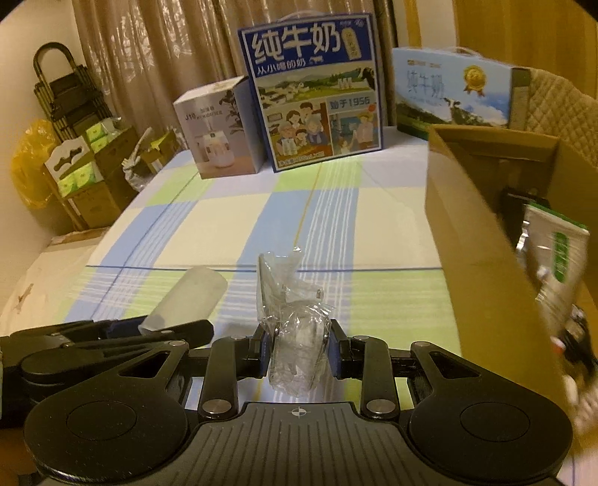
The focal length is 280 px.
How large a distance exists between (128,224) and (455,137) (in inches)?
23.33

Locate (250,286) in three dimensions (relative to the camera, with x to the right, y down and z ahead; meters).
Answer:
(-0.056, 0.033, 0.331)

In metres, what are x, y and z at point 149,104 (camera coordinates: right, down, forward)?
(-0.930, -0.976, 1.396)

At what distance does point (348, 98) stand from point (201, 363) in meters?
0.493

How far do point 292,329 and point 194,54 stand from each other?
5.492 ft

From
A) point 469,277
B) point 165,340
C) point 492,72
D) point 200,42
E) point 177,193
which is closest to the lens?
point 165,340

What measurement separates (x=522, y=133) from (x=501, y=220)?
0.122 m

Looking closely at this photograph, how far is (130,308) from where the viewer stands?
33.8 centimetres

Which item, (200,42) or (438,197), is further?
(200,42)

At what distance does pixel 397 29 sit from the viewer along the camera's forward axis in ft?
3.022

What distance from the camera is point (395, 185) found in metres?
0.424

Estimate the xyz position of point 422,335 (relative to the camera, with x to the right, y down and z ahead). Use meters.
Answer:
(0.119, 0.073, 0.243)

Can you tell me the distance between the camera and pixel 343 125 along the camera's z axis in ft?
1.555

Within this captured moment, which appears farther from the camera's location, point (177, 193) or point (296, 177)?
point (177, 193)

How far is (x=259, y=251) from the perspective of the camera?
37.2 centimetres

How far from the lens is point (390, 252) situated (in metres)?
0.327

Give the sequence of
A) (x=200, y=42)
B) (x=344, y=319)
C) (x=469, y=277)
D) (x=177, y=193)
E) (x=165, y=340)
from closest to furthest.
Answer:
(x=165, y=340)
(x=469, y=277)
(x=344, y=319)
(x=177, y=193)
(x=200, y=42)

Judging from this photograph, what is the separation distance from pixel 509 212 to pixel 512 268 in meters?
0.230

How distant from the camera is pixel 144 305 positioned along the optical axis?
0.338 m

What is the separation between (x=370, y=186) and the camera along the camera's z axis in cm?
43.4

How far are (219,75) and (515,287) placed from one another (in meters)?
1.610

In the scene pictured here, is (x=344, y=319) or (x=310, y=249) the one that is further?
(x=310, y=249)

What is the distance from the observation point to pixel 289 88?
413mm
